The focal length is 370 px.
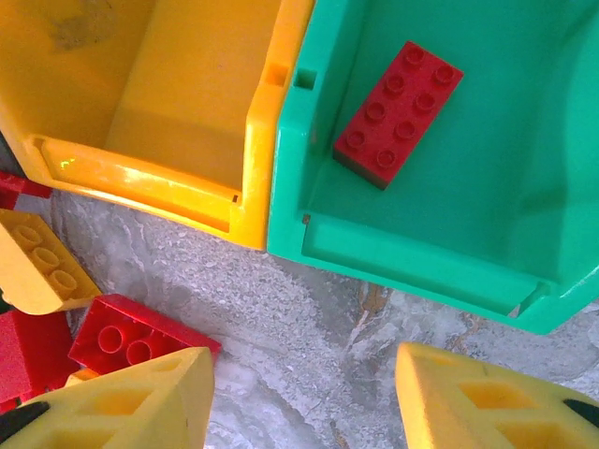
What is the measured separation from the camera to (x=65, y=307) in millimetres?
176

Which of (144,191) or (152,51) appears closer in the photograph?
(144,191)

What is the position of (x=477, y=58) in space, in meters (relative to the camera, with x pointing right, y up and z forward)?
(0.092, 0.087, 0.188)

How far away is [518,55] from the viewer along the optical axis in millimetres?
186

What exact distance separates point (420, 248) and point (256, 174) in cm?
6.8

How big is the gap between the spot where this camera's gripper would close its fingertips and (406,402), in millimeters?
26

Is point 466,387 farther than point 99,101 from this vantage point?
No

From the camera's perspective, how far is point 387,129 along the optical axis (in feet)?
0.55

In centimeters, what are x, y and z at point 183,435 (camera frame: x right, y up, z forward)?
(-2.4, -4.2, 7.3)

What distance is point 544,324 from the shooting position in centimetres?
14.1

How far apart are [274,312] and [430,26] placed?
17.2cm

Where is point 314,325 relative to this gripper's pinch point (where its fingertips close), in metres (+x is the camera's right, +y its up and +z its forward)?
(0.006, -0.016, 0.093)

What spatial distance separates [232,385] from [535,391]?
0.504ft

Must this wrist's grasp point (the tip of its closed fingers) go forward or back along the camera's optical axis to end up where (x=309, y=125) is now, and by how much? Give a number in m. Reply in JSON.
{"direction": "forward", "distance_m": 0.021}

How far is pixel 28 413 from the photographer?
2.39 inches

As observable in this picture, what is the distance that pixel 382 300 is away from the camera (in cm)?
18.4

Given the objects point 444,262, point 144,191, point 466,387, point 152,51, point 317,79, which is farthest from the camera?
point 152,51

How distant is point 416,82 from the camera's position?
0.17m

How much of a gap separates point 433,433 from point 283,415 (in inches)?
5.15

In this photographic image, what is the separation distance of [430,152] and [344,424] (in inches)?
5.61

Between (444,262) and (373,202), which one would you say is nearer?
(444,262)

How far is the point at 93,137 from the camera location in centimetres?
19.2

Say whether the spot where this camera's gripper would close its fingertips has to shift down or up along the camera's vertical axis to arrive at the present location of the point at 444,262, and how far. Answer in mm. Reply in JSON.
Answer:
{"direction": "up", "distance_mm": 21}

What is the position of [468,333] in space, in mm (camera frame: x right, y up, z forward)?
(82, -53, 178)

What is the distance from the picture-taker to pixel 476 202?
181 mm

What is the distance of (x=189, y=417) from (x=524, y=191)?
17.5cm

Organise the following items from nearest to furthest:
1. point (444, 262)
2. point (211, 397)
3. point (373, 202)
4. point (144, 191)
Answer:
point (211, 397) → point (444, 262) → point (144, 191) → point (373, 202)
